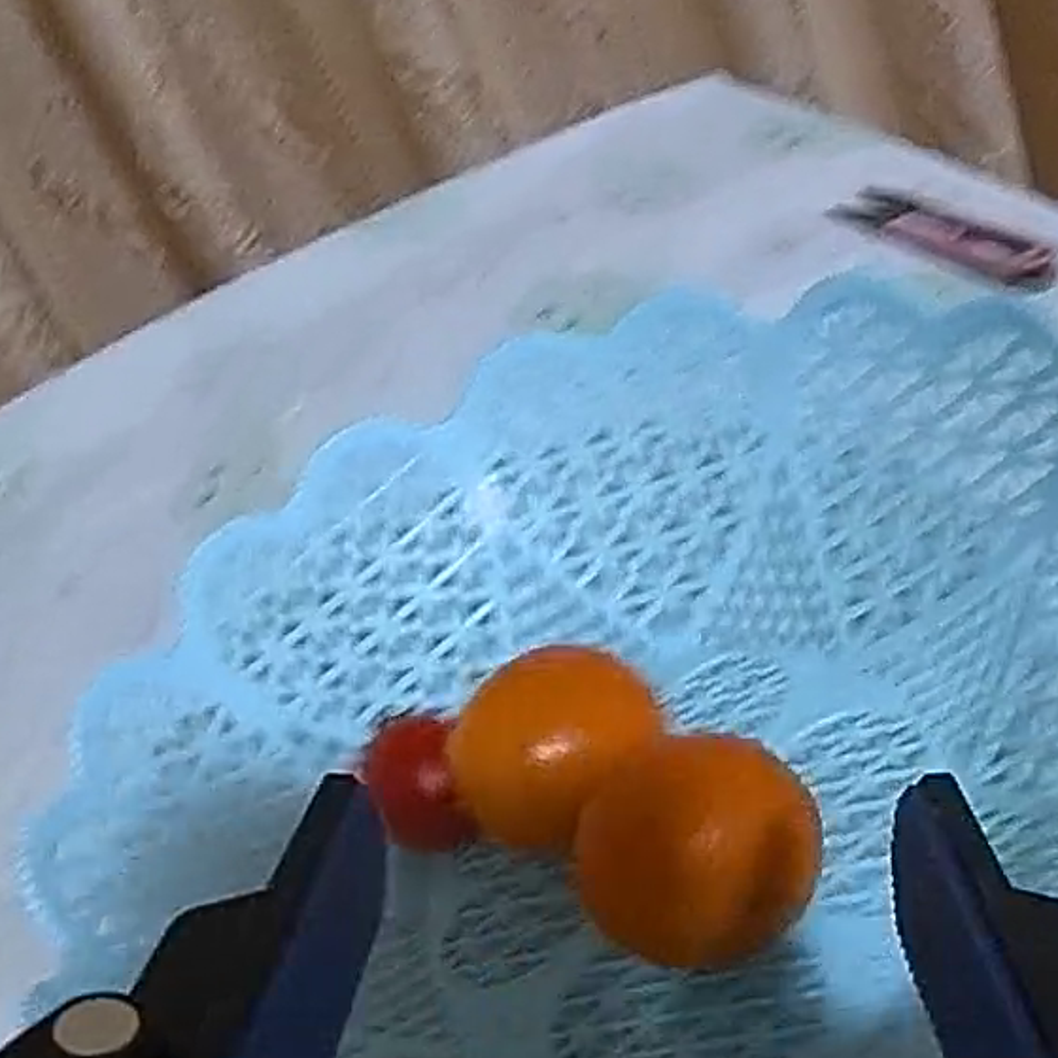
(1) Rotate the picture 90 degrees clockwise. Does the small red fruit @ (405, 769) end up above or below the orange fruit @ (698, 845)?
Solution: Above.
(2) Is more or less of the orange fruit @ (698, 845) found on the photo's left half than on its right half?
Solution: Less.
